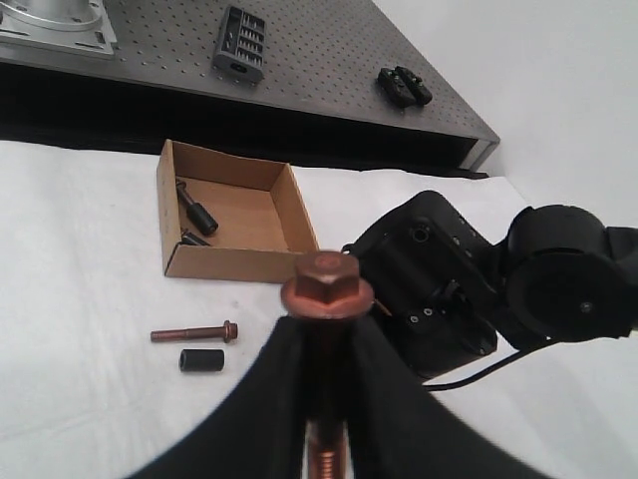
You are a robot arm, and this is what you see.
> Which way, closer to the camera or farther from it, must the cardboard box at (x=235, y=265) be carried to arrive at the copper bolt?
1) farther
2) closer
2
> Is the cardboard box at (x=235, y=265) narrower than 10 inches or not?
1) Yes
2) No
1
